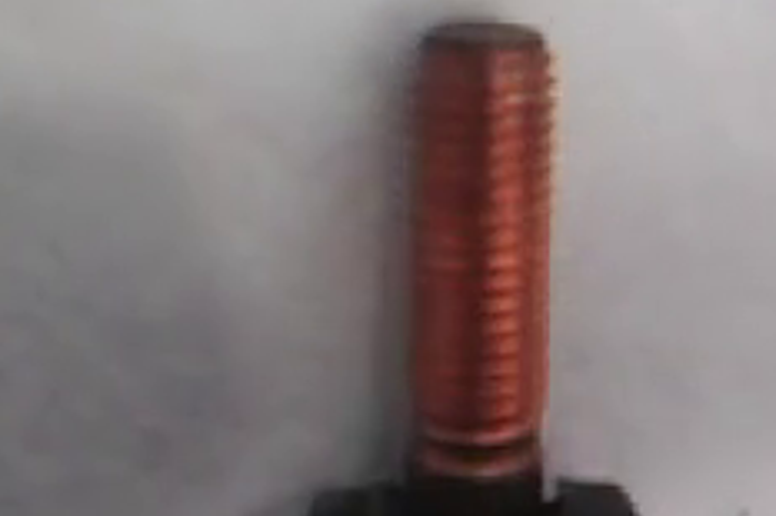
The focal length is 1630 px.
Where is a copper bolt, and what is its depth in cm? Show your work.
Position in the image: (477, 234)
Edges: (475, 477), (484, 25)
Apparent size = sqrt((484 - 475)^2 + (477 - 25)^2) = 452 px
True size: about 3.0 cm
Depth = focal length * true size / apparent size = 1630 * 3.0 / 452 = 10.8 cm
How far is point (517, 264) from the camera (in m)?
0.11
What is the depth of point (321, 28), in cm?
11.1
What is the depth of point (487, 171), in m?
0.11
